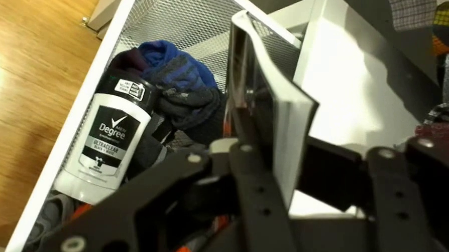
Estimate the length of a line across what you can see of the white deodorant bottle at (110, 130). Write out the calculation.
Physical size ≈ 14.5 cm
Edges: (80, 200), (136, 75)
Size in pixels = √((136 - 80)² + (200 - 75)²) = 137 px
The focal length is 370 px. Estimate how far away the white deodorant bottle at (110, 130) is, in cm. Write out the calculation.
Distance = focal length × physical size / size in pixels = 370 × 14.5 / 137 = 39.2 cm
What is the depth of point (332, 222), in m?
0.093
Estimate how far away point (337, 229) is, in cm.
8.9
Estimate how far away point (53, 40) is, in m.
1.169
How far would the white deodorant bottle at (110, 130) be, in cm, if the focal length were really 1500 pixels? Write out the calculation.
Distance = focal length × physical size / size in pixels = 1500 × 14.5 / 137 = 158.8 cm
